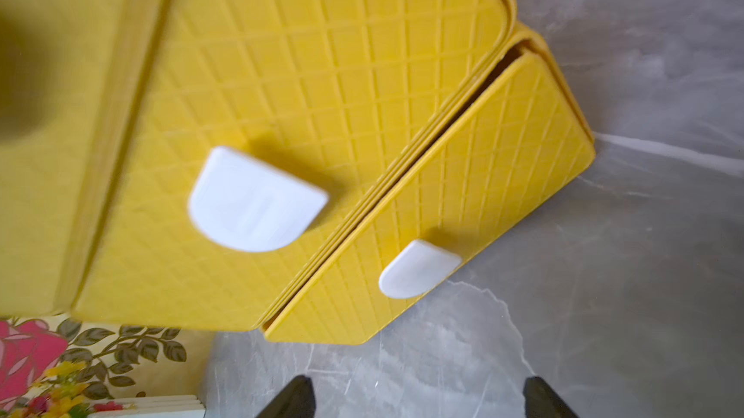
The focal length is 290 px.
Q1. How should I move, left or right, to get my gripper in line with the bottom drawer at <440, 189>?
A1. Confirmed: right.

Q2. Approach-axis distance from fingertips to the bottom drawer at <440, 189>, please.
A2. Approx. 46 mm.

